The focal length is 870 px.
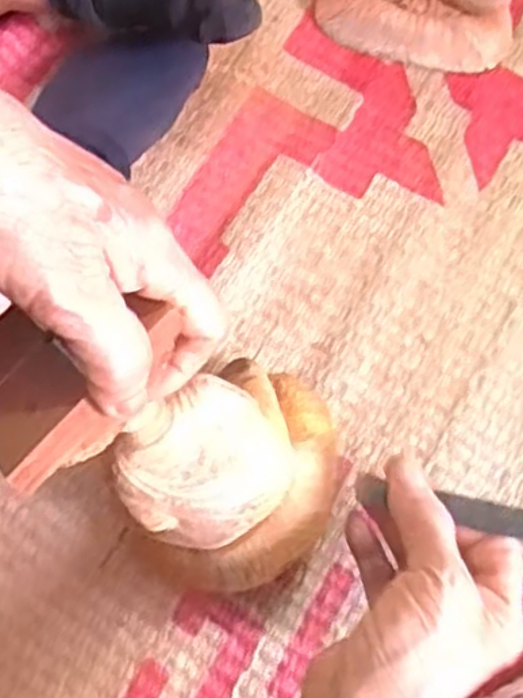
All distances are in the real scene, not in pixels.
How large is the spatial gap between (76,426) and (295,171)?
0.273 metres

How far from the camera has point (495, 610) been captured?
1.236 ft

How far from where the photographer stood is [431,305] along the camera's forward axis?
50.3 centimetres

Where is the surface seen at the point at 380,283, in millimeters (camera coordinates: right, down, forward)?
(68, -38, 505)

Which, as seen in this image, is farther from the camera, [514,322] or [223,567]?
[514,322]

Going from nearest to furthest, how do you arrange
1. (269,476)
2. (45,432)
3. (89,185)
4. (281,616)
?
(89,185), (45,432), (269,476), (281,616)

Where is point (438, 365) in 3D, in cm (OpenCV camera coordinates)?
(9.8, 0.8, 49.6)

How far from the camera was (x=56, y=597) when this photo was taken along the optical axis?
0.454 m

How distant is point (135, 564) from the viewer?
46.3 cm

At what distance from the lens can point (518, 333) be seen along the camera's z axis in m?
0.502

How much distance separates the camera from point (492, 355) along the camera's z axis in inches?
19.67

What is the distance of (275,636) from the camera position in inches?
17.95

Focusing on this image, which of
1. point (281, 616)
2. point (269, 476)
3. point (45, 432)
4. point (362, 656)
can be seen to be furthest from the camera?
point (281, 616)

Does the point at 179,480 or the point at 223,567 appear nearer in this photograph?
the point at 179,480

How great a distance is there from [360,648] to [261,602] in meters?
0.114

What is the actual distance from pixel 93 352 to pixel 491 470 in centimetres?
28.2

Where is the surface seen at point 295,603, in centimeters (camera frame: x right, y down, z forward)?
(1.6, 12.8, 46.0)

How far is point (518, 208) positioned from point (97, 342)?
0.334 metres

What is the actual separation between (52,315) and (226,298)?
0.243 m

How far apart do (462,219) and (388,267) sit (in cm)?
5.5

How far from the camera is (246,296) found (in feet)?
1.639

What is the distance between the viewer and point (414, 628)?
0.354 metres

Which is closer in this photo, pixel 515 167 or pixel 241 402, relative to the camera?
pixel 241 402
